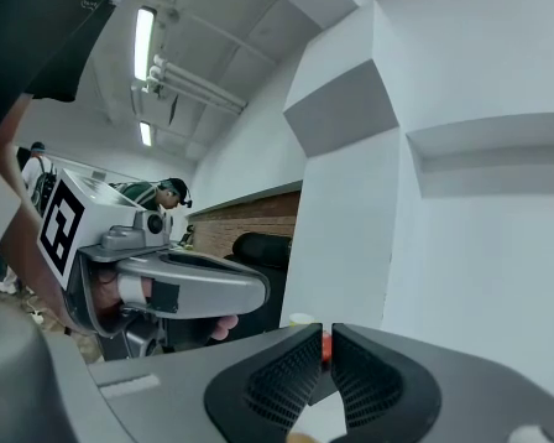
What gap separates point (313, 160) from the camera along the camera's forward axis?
2.460 feet

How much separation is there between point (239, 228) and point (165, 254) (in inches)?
69.19

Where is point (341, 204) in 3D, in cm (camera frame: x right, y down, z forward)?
(20.1, -5.5, 55.7)

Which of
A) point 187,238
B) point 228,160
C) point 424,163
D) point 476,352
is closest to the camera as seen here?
point 476,352

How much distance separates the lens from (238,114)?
2695 millimetres

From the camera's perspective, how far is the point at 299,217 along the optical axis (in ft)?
2.41

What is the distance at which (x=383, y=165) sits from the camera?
45.4 cm

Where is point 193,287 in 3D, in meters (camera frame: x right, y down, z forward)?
(-0.053, 0.040, 0.113)

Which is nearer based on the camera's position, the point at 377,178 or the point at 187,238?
the point at 377,178

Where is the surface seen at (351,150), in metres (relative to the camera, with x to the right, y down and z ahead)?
(0.243, -0.246, 0.574)

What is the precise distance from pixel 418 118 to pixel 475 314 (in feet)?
1.97

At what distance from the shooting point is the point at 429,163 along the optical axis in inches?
19.48

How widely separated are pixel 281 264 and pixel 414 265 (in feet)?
2.12

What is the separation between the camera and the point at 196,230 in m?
4.08

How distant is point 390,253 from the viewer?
0.39 meters

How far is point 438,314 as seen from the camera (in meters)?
0.38

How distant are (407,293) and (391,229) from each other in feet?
0.69

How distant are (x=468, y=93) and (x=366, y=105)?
0.994 feet

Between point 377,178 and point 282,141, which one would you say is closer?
point 377,178

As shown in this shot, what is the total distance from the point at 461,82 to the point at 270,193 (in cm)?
115.5

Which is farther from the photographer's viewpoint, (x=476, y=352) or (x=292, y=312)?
(x=292, y=312)

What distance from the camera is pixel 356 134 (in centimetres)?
54.8

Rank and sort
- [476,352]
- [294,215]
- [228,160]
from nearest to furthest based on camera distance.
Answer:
1. [476,352]
2. [294,215]
3. [228,160]
